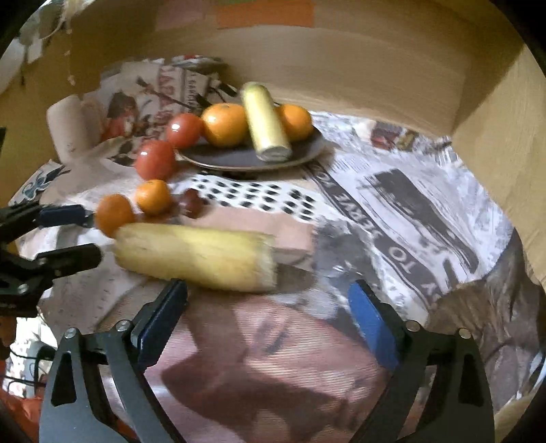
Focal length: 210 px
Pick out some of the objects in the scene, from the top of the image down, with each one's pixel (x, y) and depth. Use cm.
- orange fruit: [296, 120]; 23.7 cm
- orange fruit: [226, 124]; 22.5 cm
- red tomato: [183, 131]; 21.2 cm
- yellow cylindrical object: [271, 143]; 20.3 cm
- dark plate: [243, 157]; 24.1 cm
- red tomato: [156, 159]; 19.4 cm
- orange fruit: [153, 197]; 15.7 cm
- orange fruit: [113, 212]; 13.3 cm
- yellow cylindrical object: [233, 260]; 10.5 cm

